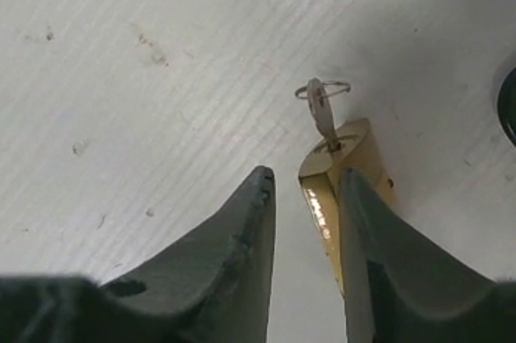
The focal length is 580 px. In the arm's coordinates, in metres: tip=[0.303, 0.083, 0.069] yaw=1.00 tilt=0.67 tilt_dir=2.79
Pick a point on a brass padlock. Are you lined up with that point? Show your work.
Brass padlock: at (348, 148)
Going straight down, the gripper lands at: (311, 170)
Offset right in the picture ≈ 0.009 m
Offset up in the picture ≈ 0.003 m
Picture right, in the arm's axes = (cos(yaw), sin(yaw)) = (cos(1.00), sin(1.00)) = (0.540, 0.841)
Picture up, in the arm's axes = (-sin(yaw), cos(yaw)) = (-0.841, 0.540)
Move = offset right × picture right + offset up × picture up = 0.009 × (0.540, 0.841) + 0.003 × (-0.841, 0.540) = (0.002, 0.009) m
Target = tip + move = (0.303, 0.083) + (0.002, 0.009) = (0.305, 0.092) m
Length of the move = √(0.002² + 0.009²) = 0.009 m
Lined up (within 0.02 m)? 0.009 < 0.02, so yes
